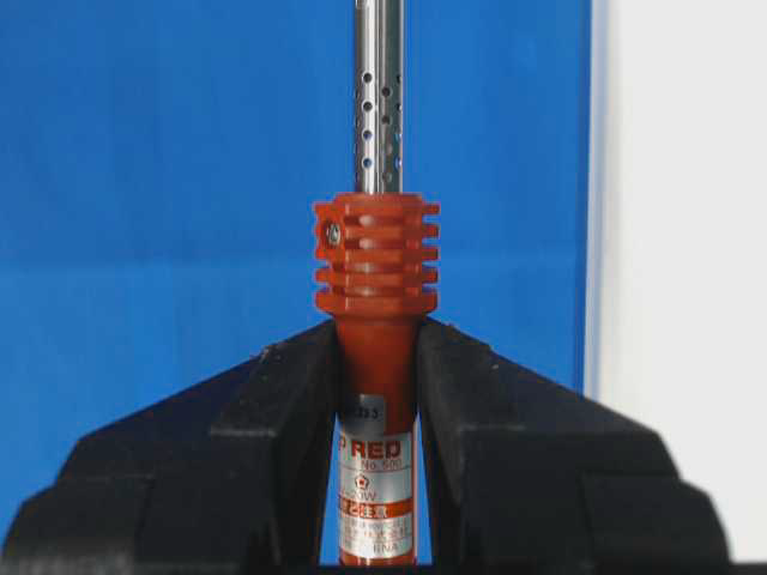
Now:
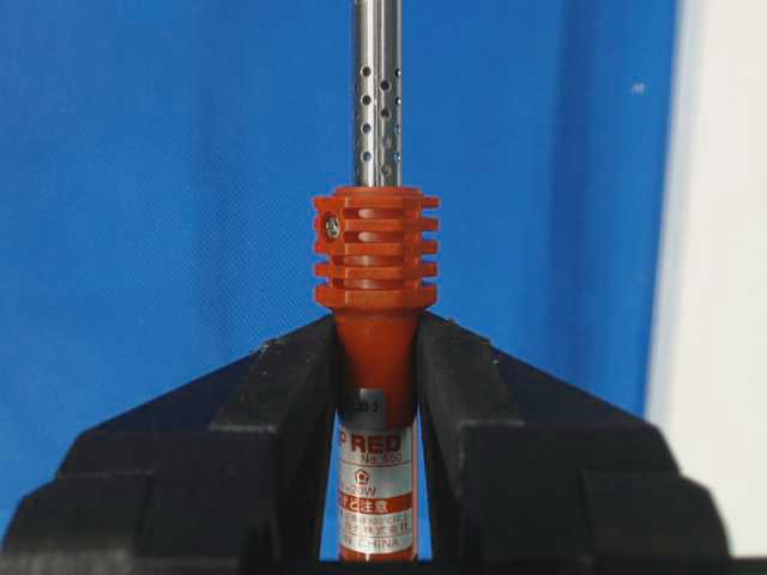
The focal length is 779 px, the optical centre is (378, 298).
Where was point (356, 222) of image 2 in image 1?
moved
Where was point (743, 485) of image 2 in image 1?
[658, 177]
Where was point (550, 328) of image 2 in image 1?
[478, 48]
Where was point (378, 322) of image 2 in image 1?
moved
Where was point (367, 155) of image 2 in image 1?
moved
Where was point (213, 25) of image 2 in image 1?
out of view
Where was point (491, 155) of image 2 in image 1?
out of view
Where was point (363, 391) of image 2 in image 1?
moved
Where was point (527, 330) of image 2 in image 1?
[458, 51]
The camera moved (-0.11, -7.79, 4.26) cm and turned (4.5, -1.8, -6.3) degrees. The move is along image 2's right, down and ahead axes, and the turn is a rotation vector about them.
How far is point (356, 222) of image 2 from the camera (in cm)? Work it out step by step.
Match in image 1: it moved, so can't triangulate
Depth ≈ 14.5 cm
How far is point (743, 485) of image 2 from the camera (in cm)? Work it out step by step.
Match in image 1: (658, 177)
Lens distortion: small
Corrected for the turn = (658, 177) rotated by (-4.5, 1.8, 6.3) degrees = (692, 271)
Disparity in y = 271 − 485 = -214 px
Pixels from centre = 271 − 298 = -27 px
Depth = (focal length × move down − pixels from centre × move ahead) / disparity = (779 × (-7.79) − (-27) × 4.26) / (-214) = (-6068.41 − (-115.02)) / (-214) = -5953.39 / (-214) = 27.8 cm
